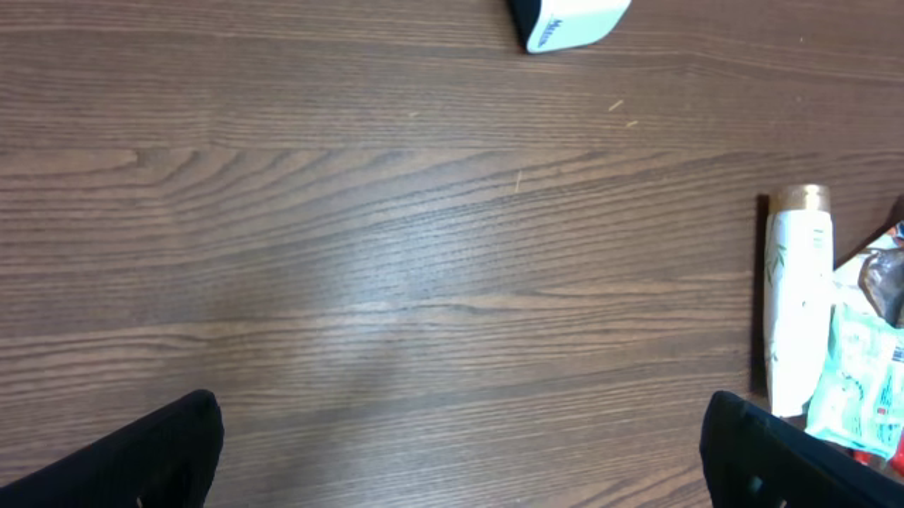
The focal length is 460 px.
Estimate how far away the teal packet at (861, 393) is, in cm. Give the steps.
Real span ≈ 12.2 cm
Edge pixels: (848, 446), (881, 319)
Span in the image = √((881 - 848)² + (446 - 319)²) = 131 px
Distance from the camera = focal length × real span / span in the image = 460 × 12.2 / 131 = 42.8 cm
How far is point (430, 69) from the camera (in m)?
0.382
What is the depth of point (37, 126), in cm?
30.4
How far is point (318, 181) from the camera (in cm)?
34.7
